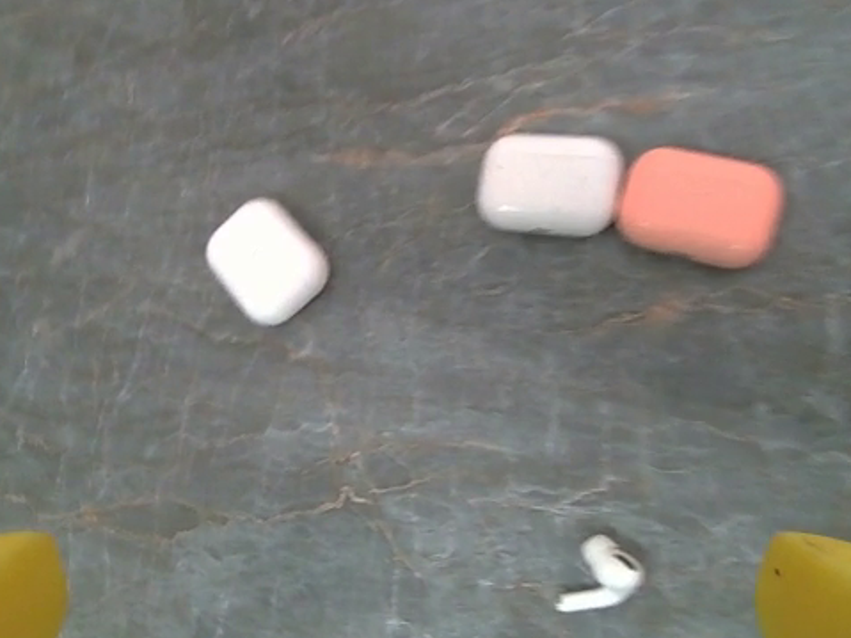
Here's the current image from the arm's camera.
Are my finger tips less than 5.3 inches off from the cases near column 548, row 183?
No

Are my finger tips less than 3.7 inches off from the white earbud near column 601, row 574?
No

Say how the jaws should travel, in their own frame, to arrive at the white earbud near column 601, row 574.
2.7 inches to the right, 4.8 inches down, 4.4 inches forward

